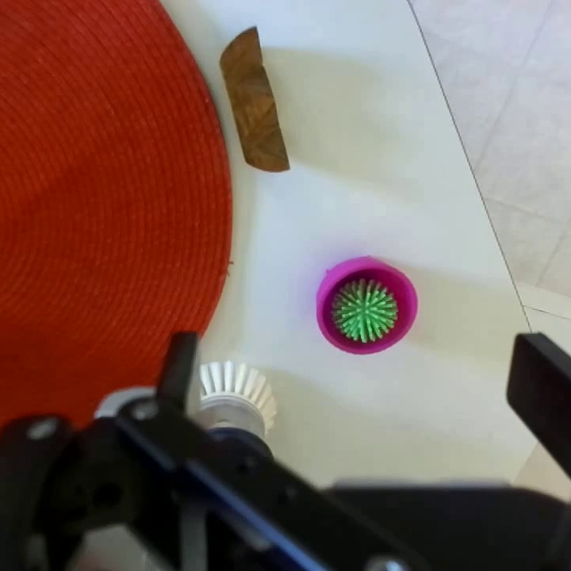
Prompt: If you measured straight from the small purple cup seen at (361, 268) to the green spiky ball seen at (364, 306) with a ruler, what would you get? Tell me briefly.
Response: I get 2.5 centimetres.

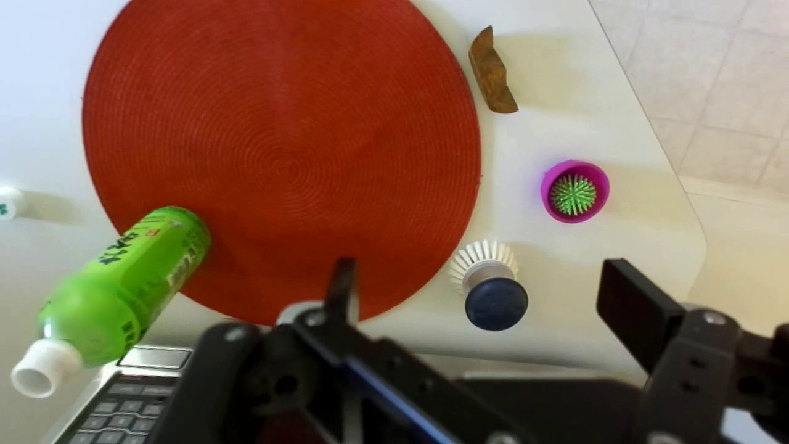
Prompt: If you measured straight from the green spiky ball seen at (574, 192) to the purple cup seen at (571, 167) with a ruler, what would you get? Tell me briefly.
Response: I get 2.4 centimetres.

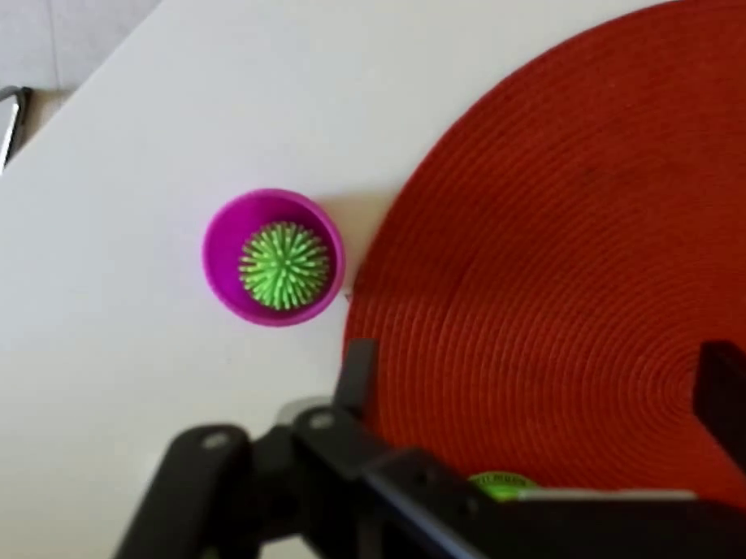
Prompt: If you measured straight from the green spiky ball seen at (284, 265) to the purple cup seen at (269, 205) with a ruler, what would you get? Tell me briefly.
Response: I get 2.7 centimetres.

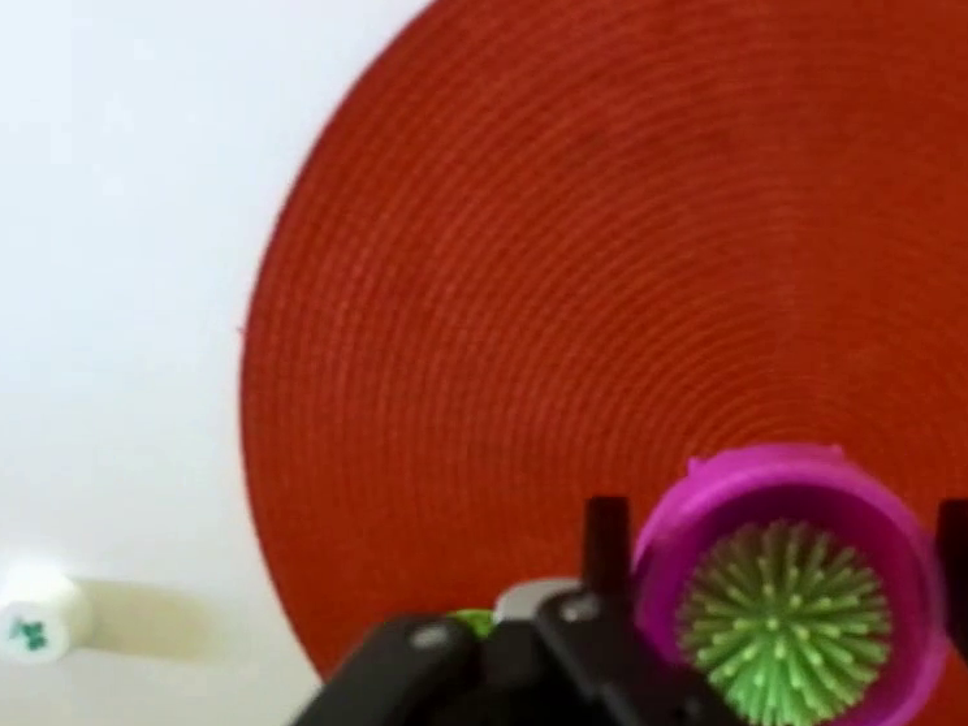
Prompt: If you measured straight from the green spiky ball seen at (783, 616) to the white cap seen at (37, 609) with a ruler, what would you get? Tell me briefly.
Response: I get 29.6 centimetres.

